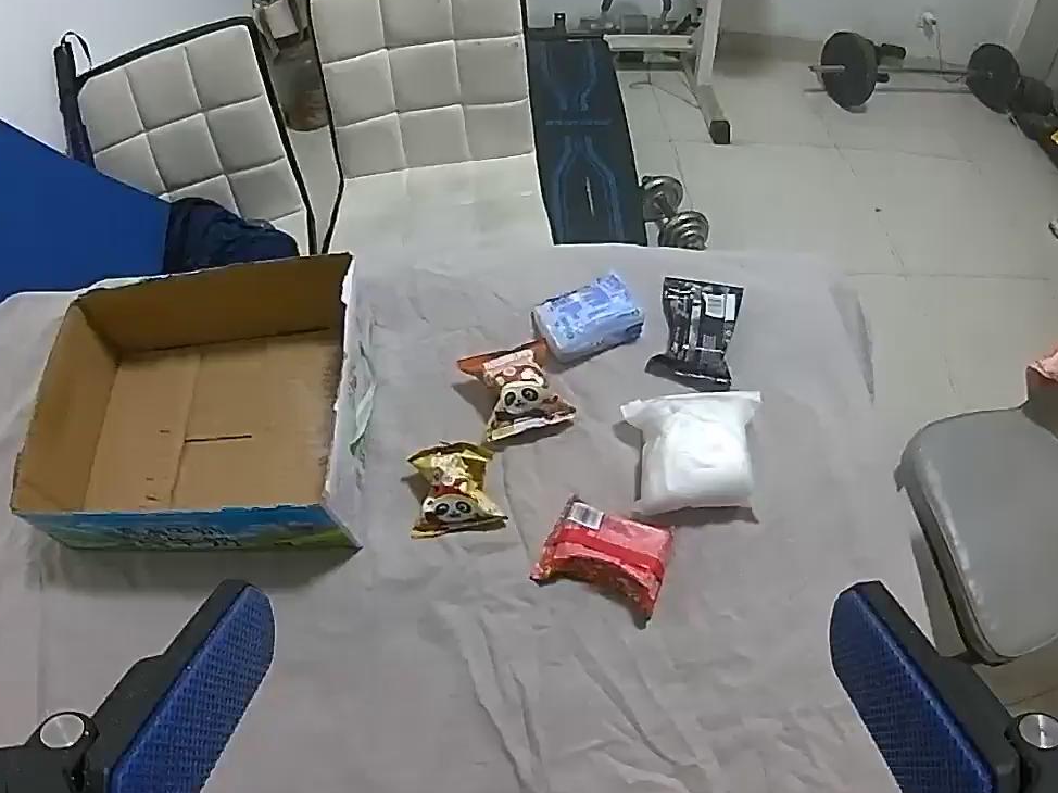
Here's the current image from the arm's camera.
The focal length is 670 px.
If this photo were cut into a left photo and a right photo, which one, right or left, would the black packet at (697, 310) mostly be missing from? left
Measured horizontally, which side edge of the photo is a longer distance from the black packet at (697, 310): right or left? left
